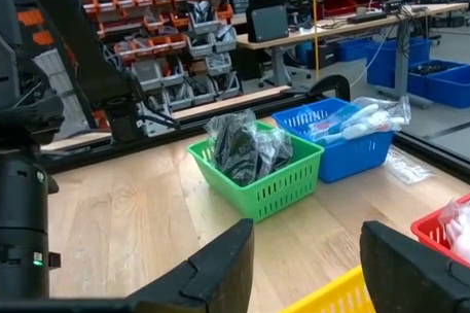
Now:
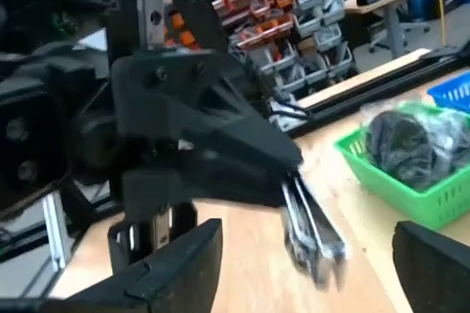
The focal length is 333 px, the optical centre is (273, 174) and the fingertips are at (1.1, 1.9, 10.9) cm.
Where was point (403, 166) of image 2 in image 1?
[236, 168]
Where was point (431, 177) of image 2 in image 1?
[255, 178]
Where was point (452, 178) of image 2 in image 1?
[266, 177]
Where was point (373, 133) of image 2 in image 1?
[218, 139]
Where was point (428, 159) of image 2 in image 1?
[254, 163]
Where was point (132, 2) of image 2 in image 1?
out of view
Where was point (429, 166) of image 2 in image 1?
[255, 169]
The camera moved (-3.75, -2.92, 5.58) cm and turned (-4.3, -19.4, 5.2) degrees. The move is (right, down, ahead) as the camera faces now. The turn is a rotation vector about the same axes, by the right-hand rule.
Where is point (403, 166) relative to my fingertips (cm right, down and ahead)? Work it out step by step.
Same point in image 1: (236, 168)
Lens distortion: small
Without the rotation = (236, 168) rotated by (4.3, 19.4, -5.2) degrees = (349, 141)
Shift in x = 349 − 403 = -54 px
Pixels from centre = 349 − 273 = 76 px
Depth = (focal length × move right − pixels from centre × move ahead) / shift = (333 × (-3.75) − 76 × 5.58) / (-54) = (-1248.75 − 424.08) / (-54) = -1672.83 / (-54) = 31.0 cm
Right of the camera = (x − centre x) × depth / focal length = (403 − 273) × 31.0 / 333 = 12.1 cm
Down from the camera = (y − centre y) × depth / focal length = (166 − 174) × 31.0 / 333 = -0.7 cm
From the fingertips = (right, down, depth) − fingertips = (12.1, -0.7, 31.0) − (1.1, 1.9, 10.9) = (11.0, -2.6, 20.1) cm
Would the fingertips close on that exact spot? no
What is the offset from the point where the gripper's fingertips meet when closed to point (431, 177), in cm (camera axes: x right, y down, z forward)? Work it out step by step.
Same point in image 1: (255, 178)
Lens distortion: small
Without the rotation = (255, 178) rotated by (4.3, 19.4, -5.2) degrees = (370, 149)
Shift in x = 370 − 431 = -61 px
Pixels from centre = 370 − 273 = 97 px
Depth = (focal length × move right − pixels from centre × move ahead) / shift = (333 × (-3.75) − 97 × 5.58) / (-61) = (-1248.75 − 541.26) / (-61) = -1790.01 / (-61) = 29.3 cm
Right of the camera ≈ 14.1 cm
Down from the camera ≈ 0.3 cm
From the fingertips = (right, down, depth) − fingertips = (14.1, 0.3, 29.3) − (1.1, 1.9, 10.9) = (13.0, -1.6, 18.4) cm
Would the fingertips close on that exact spot? no
